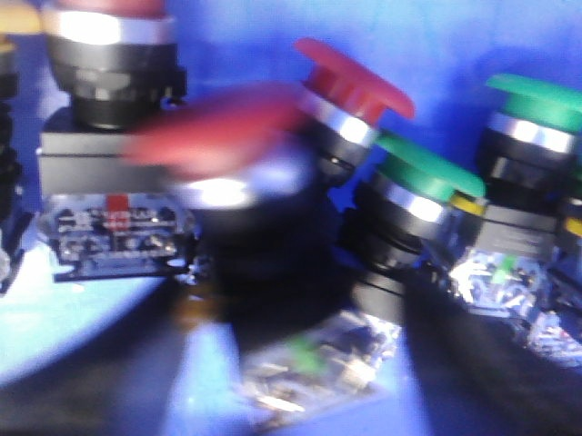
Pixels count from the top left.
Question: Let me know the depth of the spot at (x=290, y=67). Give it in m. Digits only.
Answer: 0.14

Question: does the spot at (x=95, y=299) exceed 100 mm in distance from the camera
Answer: Yes.

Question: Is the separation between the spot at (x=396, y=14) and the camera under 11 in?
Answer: Yes.

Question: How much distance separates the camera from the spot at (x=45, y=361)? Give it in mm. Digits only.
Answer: 71

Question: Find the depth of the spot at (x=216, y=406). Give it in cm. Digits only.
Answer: 17

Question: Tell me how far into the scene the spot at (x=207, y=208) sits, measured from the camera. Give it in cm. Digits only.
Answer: 10

